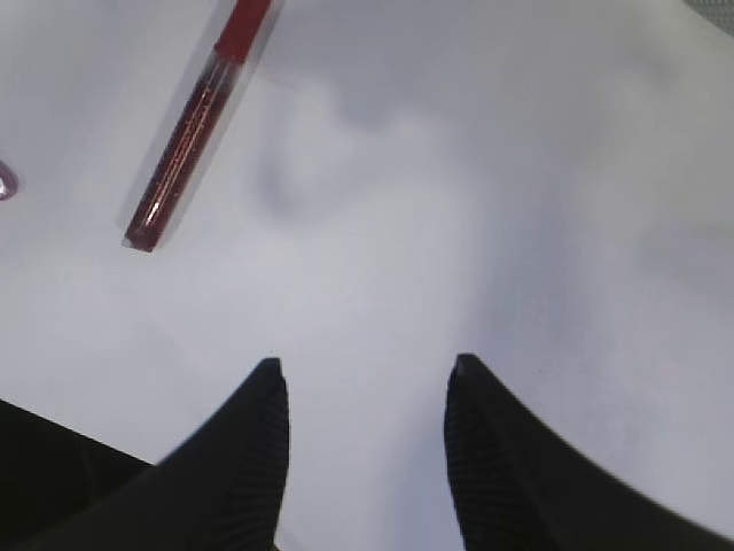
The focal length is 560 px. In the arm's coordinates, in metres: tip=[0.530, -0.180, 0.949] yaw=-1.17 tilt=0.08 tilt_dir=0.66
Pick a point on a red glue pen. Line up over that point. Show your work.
Red glue pen: pixel (197, 121)
Going straight down, the gripper lands at: (364, 196)
Error right in the image ~ -0.072 m
Error up in the image ~ 0.034 m
Image right, in the arm's axes = (cos(yaw), sin(yaw)) = (cos(-1.17), sin(-1.17)) = (0.390, -0.921)
Image up, in the arm's axes = (-sin(yaw), cos(yaw)) = (0.921, 0.390)
Move = error right * image right + error up * image up = -0.072 * (0.390, -0.921) + 0.034 * (0.921, 0.390) = (0.003, 0.080) m
Goal = tip + move = (0.530, -0.180) + (0.003, 0.080) = (0.533, -0.100) m
Distance to move = sqrt(0.003**2 + 0.080**2) = 0.080 m
Lined up to begin with (within 0.02 m)? 0.080 >= 0.02, so no
